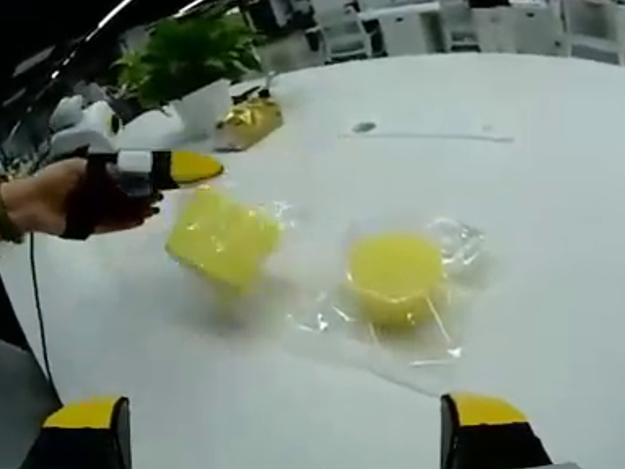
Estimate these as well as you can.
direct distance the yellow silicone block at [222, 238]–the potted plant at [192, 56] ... 59.9 cm.
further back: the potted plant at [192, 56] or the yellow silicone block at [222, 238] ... The potted plant.
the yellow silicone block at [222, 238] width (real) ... 8.9 cm.
